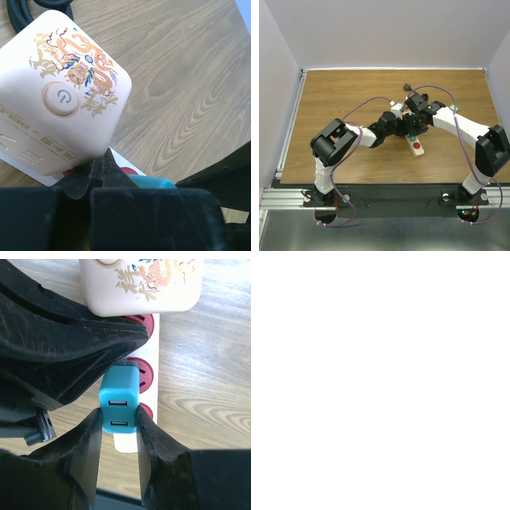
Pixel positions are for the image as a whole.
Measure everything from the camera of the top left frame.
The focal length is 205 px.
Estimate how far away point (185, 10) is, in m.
0.310
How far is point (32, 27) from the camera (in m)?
0.081
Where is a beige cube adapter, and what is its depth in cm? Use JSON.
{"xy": [49, 89], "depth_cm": 7.6}
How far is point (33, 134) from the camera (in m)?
0.085
